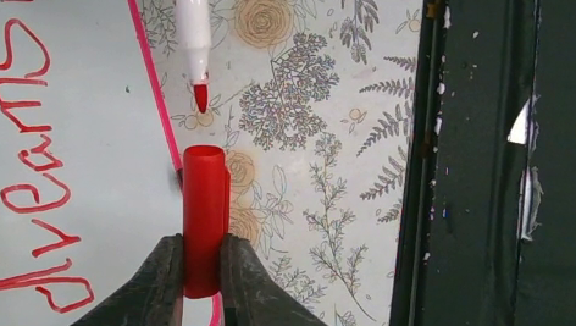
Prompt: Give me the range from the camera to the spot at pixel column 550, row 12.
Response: From the viewpoint of this photo, the spot at pixel column 550, row 12 is 38.2 centimeters away.

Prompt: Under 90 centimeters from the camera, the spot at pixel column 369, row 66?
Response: Yes.

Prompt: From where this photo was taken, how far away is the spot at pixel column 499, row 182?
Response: The spot at pixel column 499, row 182 is at a depth of 37.3 centimeters.

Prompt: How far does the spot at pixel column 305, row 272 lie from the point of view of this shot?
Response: The distance from the camera to the spot at pixel column 305, row 272 is 35.8 centimeters.

